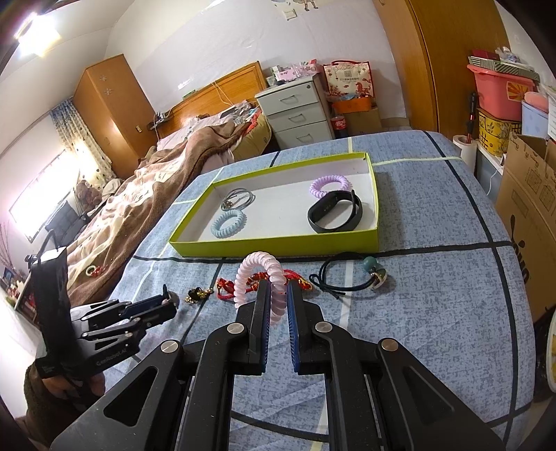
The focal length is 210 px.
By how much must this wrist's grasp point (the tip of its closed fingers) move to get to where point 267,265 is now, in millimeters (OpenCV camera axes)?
(-7, -16, 6)

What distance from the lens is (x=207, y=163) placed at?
85.1 centimetres

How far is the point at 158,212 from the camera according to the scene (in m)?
0.674

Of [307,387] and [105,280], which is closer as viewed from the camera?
[307,387]

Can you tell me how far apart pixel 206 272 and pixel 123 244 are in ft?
1.834

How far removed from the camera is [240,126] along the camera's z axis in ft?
4.182

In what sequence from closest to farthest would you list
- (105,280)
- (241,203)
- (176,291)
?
(176,291) → (241,203) → (105,280)

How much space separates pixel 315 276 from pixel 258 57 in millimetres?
1870

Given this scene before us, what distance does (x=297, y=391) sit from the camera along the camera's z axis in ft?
0.411

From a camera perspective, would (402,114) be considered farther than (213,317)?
Yes

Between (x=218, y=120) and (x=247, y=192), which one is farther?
(x=218, y=120)

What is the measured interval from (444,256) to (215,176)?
0.478 meters

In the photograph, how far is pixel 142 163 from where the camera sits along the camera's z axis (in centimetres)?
180.6

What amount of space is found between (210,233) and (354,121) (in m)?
1.461

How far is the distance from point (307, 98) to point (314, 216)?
3.895 ft

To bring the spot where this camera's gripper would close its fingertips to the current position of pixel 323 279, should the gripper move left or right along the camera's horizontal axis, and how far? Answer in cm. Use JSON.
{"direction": "right", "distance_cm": 4.1}

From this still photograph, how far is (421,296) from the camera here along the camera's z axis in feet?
0.452

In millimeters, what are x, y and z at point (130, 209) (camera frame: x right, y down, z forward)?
(-636, -102, 773)

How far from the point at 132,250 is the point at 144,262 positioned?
309 mm

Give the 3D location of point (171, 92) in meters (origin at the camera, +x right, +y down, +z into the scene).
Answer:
(-1.119, -1.505, 1.717)

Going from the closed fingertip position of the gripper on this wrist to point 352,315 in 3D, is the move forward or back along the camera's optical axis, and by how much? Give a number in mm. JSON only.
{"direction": "forward", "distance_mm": 27}

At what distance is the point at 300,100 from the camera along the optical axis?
1.122 m

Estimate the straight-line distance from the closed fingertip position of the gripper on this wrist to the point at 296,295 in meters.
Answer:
0.033

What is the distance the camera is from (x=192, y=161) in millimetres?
824

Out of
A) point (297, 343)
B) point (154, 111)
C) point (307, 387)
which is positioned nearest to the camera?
point (297, 343)

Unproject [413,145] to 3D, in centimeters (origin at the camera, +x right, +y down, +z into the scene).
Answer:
(22.7, -14.6, 28.0)

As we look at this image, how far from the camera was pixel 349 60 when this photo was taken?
114.2 centimetres
